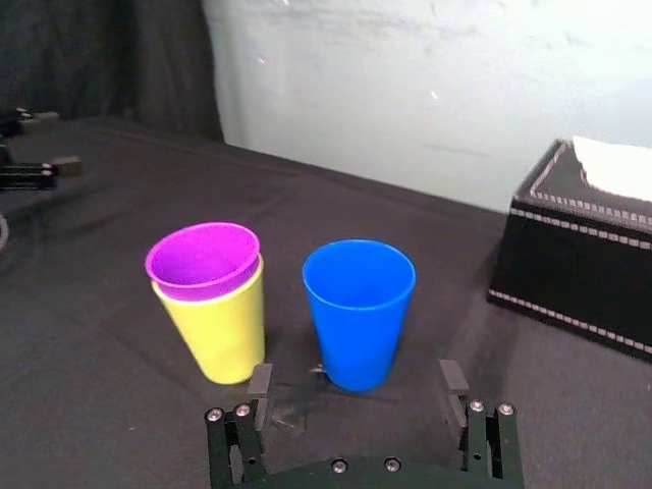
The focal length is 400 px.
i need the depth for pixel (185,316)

8.6 inches.

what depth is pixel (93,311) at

13.1 inches.

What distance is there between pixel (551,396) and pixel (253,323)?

7.6 inches.

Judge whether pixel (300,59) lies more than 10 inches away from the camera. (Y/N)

Y.

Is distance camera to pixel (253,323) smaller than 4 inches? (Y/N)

N.

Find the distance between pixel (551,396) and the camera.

9.9 inches.

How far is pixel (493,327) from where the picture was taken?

11.9 inches.

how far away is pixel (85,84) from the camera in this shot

30.7 inches.

